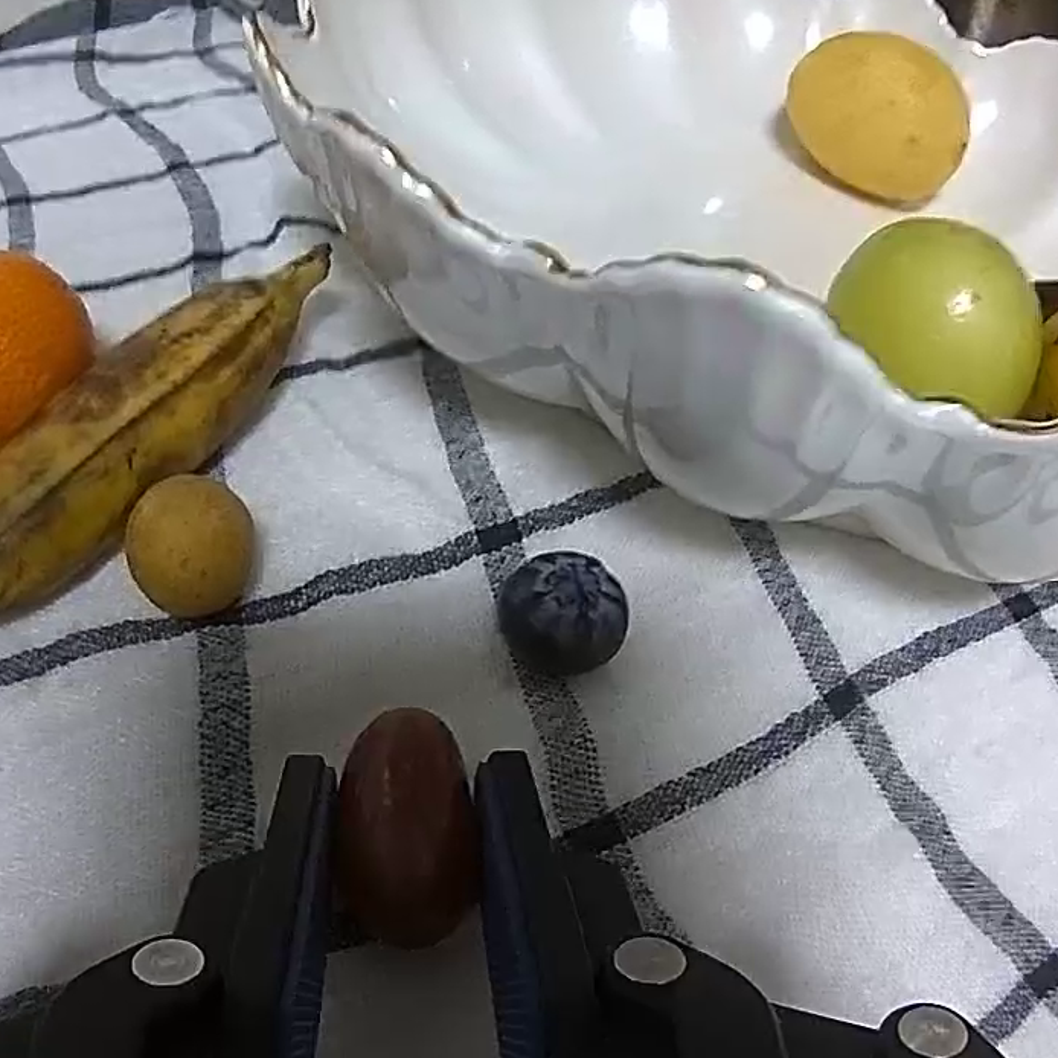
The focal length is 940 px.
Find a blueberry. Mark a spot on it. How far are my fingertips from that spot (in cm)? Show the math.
Where the fingertips would meet: pixel (410, 793), depth: about 12.9 cm
Blueberry: pixel (561, 612), depth: about 14.3 cm
Ahead = object depth - fingertip depth = 14.3 - 12.9 = 1.4 cm
Right of the fingertips: about 2.3 cm
Down from the fingertips: about -2.5 cm
Straight-line distance = sqrt(ahead^2 + right^2 + down^2) = sqrt(1.4^2 + 2.3^2 + (-2.5)^2) = 3.7 cm
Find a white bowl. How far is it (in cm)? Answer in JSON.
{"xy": [695, 98], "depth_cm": 28.7}
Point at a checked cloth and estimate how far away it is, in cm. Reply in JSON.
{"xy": [1000, 860], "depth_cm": 12.4}
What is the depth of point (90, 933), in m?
0.12
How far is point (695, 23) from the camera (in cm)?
28.3
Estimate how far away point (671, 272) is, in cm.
10.2
